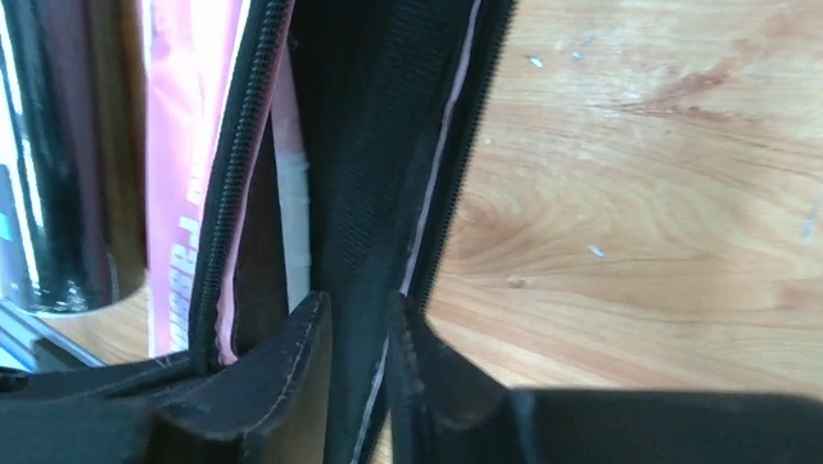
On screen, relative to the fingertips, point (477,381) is lower.
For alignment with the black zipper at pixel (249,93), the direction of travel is left.
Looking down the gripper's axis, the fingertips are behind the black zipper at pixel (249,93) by 20 millimeters.
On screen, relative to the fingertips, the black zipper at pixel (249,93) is higher.
